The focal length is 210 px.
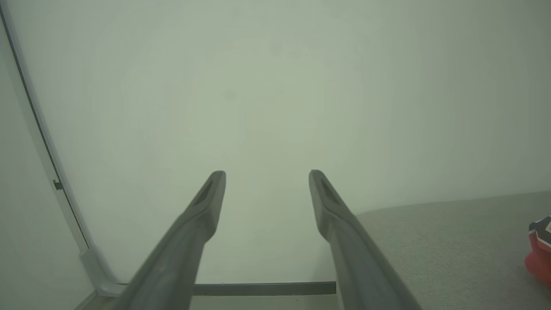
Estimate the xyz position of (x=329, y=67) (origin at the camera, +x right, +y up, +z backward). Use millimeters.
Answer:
(122, 237, -469)

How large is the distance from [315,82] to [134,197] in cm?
63.3

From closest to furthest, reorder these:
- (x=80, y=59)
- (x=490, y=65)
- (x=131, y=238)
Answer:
(x=490, y=65), (x=80, y=59), (x=131, y=238)

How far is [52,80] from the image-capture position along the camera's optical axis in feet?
1.85

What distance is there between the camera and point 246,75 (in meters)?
0.50

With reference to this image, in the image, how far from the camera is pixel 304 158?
1.785ft

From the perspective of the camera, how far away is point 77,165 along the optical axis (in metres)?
0.64

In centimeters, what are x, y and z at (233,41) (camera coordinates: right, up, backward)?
(-9.8, 30.6, -48.0)

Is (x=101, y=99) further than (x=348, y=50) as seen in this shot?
Yes

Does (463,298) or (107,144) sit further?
(107,144)

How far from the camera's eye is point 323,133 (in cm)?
51.8

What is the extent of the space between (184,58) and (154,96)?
13.1 cm

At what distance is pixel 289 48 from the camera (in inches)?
18.46

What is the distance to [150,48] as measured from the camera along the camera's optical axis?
0.51 metres

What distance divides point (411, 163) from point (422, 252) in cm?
25.5

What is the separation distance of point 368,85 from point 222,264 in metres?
0.67

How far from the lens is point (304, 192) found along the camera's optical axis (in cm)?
57.2

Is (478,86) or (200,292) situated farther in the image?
(200,292)

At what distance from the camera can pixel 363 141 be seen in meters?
0.51

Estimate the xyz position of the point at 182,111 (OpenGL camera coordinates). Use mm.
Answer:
(-247, 161, -548)

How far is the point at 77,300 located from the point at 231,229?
1.935 feet

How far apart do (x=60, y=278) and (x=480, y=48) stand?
1.28m

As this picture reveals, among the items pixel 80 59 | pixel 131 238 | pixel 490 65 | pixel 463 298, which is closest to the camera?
pixel 463 298
